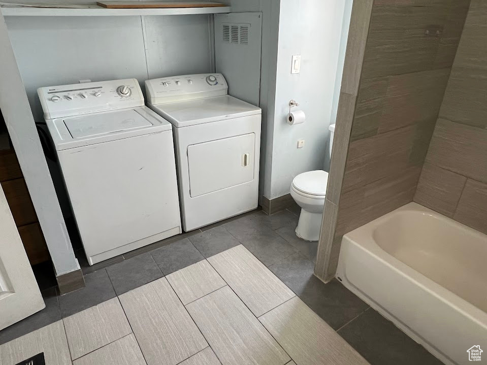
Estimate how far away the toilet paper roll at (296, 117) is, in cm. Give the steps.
Endpoints: (287, 117), (305, 117)
True size ≈ 13.0 cm
Size in the image = 305 − 287 = 18 px
Focal length ≈ 340 px
Distance = focal length × true size ÷ size in the image = 340 × 13.0 ÷ 18 = 245.6 cm
